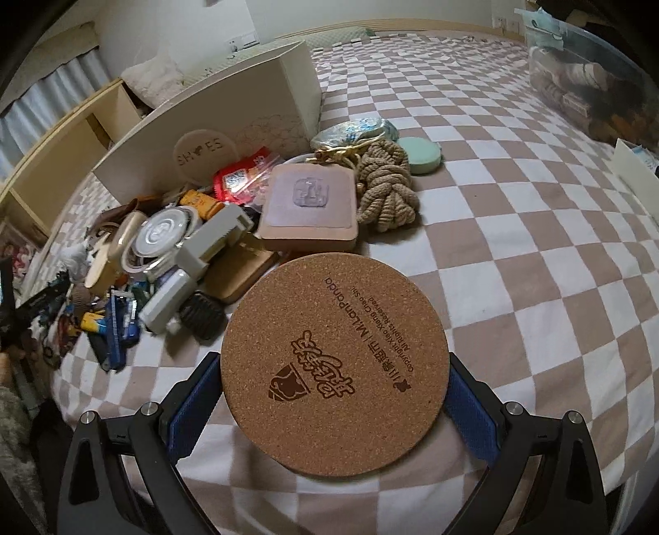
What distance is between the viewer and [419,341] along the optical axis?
0.10 m

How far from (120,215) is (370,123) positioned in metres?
0.30

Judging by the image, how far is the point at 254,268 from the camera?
6.81 inches

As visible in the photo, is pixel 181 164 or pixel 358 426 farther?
pixel 181 164

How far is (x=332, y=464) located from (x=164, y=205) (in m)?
0.32

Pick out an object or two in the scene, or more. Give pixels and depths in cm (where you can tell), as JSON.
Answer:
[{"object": "rope knot", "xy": [384, 184]}, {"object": "round cork coaster", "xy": [334, 362], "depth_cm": 9.4}, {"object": "green round case", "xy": [420, 155], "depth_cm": 19.3}, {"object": "cream shoebox", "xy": [230, 136], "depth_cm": 21.5}, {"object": "clear bin", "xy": [589, 75]}]

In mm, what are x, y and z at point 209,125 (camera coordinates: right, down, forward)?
(-125, -160, 200)

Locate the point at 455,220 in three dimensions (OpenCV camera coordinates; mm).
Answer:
(87, -44, 160)

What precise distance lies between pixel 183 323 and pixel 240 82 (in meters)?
0.21

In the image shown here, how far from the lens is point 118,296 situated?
7.18 inches

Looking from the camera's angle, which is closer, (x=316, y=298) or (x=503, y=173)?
(x=316, y=298)

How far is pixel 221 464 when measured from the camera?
0.342ft

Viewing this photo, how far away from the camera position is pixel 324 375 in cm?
9.3

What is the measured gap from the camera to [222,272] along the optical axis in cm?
17.9

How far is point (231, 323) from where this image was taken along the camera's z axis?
10.1 centimetres

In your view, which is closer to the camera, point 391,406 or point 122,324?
point 391,406

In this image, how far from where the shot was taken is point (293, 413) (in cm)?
8.8

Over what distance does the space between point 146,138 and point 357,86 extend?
367 millimetres
